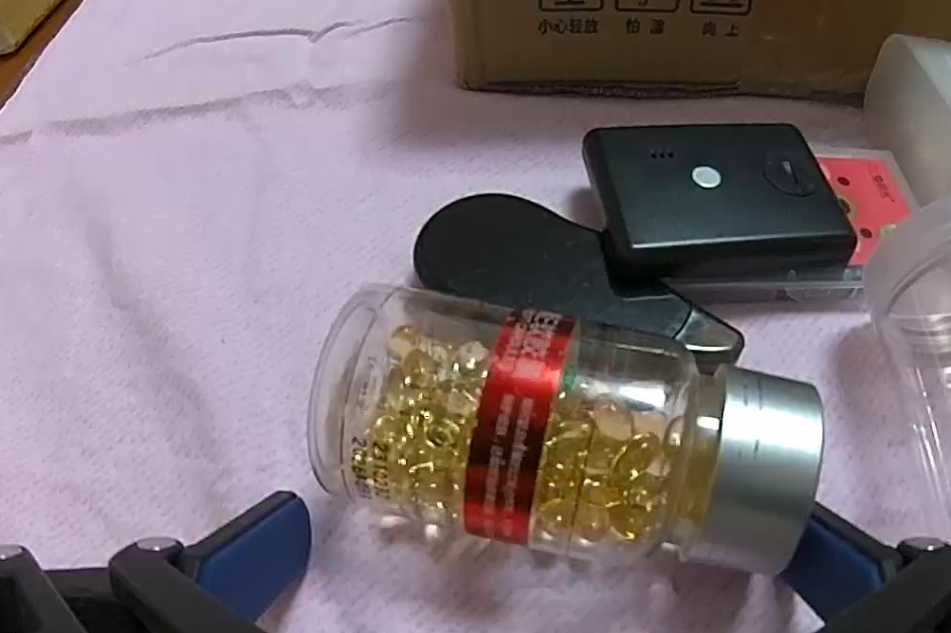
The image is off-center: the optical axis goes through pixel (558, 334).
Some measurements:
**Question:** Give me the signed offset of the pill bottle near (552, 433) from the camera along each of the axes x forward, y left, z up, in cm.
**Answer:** (11.9, -0.2, -1.7)

